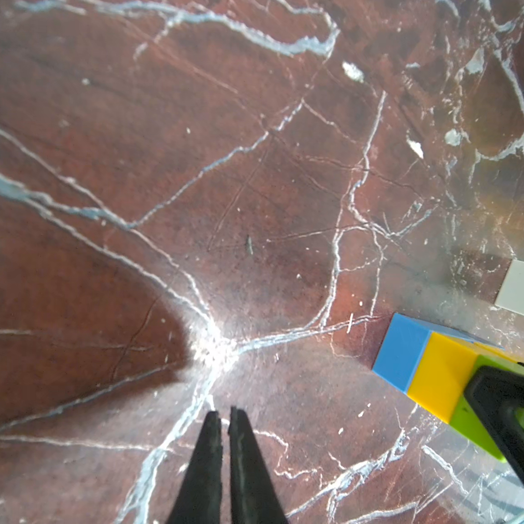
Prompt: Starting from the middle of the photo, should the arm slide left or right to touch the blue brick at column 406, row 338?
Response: right

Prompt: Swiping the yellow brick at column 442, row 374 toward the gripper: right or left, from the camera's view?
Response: left

